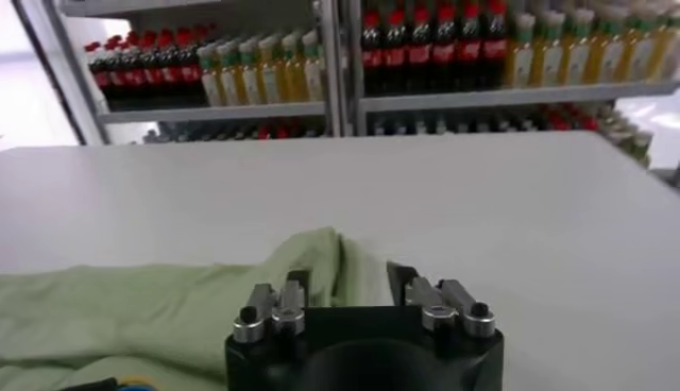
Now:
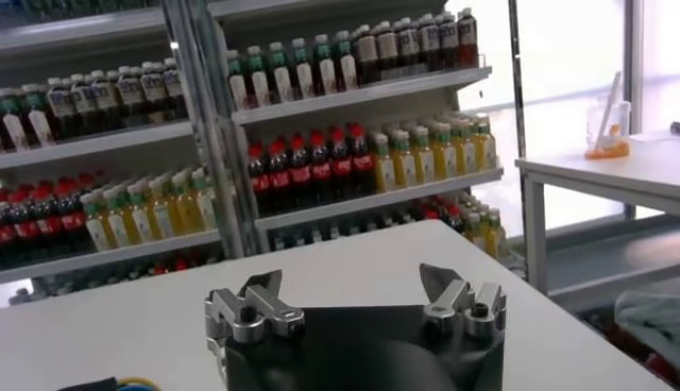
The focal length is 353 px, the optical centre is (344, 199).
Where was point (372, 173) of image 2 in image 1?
[502, 64]
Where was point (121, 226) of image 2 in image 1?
[232, 85]
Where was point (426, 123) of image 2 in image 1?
[590, 5]
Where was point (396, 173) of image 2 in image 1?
[533, 69]
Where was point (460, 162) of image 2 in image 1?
[623, 64]
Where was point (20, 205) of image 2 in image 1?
[148, 51]
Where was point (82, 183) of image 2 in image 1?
[197, 35]
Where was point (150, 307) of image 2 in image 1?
[264, 171]
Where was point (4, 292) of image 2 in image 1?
[139, 130]
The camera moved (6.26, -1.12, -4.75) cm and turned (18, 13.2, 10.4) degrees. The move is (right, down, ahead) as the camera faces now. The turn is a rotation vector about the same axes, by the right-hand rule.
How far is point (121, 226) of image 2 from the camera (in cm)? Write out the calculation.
In image 1: (232, 85)
Lens distortion: small
Without the rotation = (232, 85) rotated by (-18, -13.2, -10.4) degrees = (130, 224)
Shift in x = 130 - 121 = 9 px, too small to triangulate
Depth ≈ 115.6 cm
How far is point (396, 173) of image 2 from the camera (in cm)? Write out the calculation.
In image 1: (533, 69)
Lens distortion: small
Without the rotation = (533, 69) rotated by (-18, -13.2, -10.4) degrees = (417, 170)
Shift in x = 417 - 396 = 21 px
Pixels from centre = 417 - 344 = 73 px
Depth = (focal length × move right - pixels from centre × move ahead) / shift = (353 × 6.26 - 73 × (-4.75)) / 21 = (2209.78 - (-346.75)) / 21 = 2556.53 / 21 = 121.7 cm
